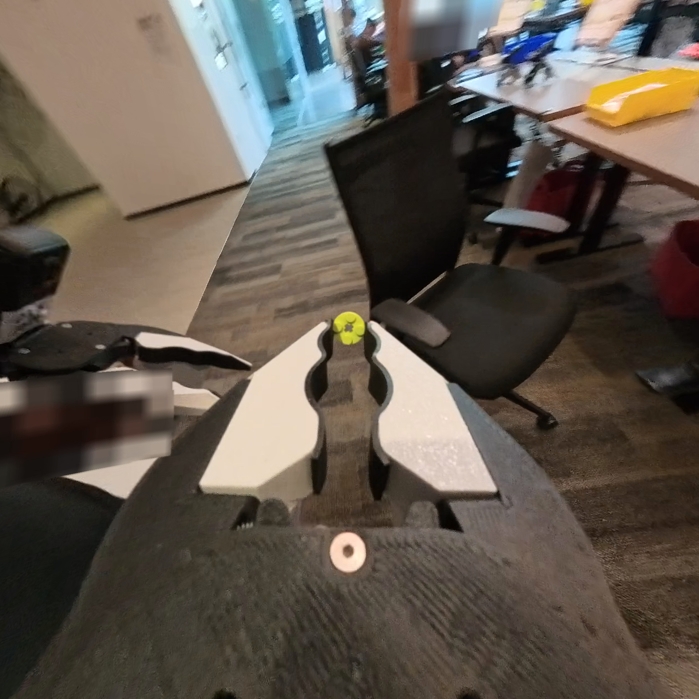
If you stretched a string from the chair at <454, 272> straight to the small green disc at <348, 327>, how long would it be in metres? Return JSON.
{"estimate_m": 1.14}
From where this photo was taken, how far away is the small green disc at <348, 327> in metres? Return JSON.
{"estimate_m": 0.14}
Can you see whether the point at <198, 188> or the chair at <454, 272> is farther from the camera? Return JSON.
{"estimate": "point at <198, 188>"}
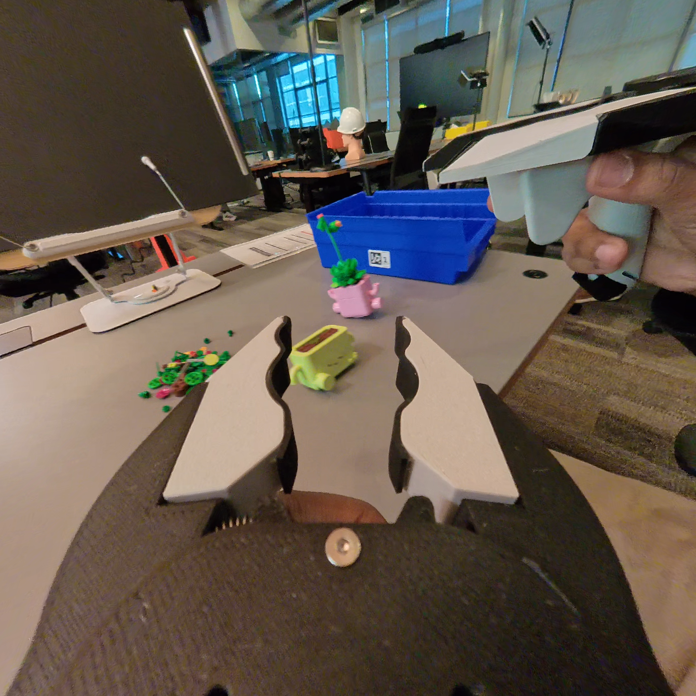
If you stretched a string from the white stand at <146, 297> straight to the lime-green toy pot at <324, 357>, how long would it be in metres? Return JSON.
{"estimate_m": 0.44}
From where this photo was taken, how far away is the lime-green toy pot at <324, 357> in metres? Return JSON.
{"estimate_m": 0.30}
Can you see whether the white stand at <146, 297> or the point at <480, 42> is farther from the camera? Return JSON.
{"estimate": "point at <480, 42>"}
